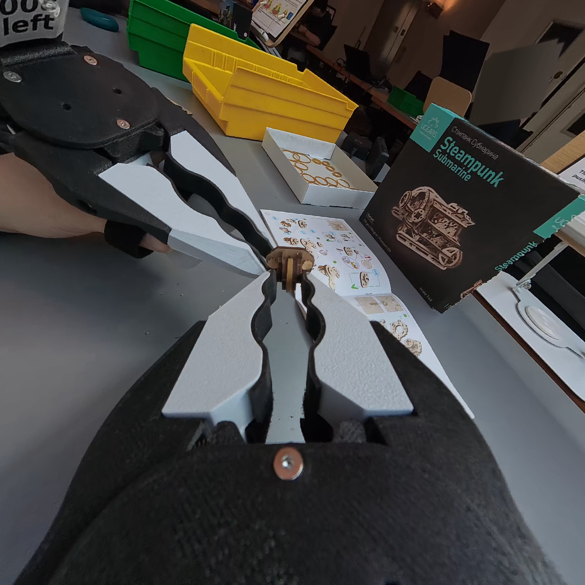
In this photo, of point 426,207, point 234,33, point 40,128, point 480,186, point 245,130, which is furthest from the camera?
point 234,33

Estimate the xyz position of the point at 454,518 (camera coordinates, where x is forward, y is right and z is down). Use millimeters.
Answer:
(43, 28, 40)

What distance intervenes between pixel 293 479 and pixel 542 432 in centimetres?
35.4

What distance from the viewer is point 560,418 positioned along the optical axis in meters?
0.28

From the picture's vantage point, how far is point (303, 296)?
126 mm

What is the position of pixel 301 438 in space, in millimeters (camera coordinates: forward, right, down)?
(175, 7, 104)

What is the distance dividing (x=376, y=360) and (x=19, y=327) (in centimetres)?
21.8

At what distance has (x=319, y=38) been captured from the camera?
301.5 cm

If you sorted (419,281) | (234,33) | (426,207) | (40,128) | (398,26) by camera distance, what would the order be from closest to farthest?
(40,128)
(426,207)
(419,281)
(234,33)
(398,26)

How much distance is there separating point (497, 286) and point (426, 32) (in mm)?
6633

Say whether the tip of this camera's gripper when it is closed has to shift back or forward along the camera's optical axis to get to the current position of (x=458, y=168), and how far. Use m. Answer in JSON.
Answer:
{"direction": "forward", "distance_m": 0.128}

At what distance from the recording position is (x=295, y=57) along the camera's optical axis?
3435mm

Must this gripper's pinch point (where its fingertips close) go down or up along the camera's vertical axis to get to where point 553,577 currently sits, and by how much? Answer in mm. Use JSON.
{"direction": "down", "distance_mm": 60}

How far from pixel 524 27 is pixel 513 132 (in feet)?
9.92

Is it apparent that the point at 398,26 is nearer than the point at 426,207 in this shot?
No

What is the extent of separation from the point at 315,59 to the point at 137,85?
3.77m

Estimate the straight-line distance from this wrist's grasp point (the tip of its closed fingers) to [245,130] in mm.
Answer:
424

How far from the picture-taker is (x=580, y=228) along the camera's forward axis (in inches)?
11.46

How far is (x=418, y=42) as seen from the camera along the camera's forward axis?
4.67 m

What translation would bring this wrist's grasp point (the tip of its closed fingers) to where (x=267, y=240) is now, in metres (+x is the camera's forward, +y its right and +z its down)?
(0.008, -0.015, -0.021)

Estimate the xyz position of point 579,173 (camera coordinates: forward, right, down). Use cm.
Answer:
(30.7, 35.9, -14.8)

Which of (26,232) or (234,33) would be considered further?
(234,33)

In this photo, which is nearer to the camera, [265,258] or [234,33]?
[265,258]

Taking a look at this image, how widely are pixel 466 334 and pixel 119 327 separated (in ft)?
1.26

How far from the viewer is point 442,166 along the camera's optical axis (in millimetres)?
295

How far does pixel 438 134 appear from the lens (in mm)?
294

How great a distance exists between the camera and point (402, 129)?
6.747 ft
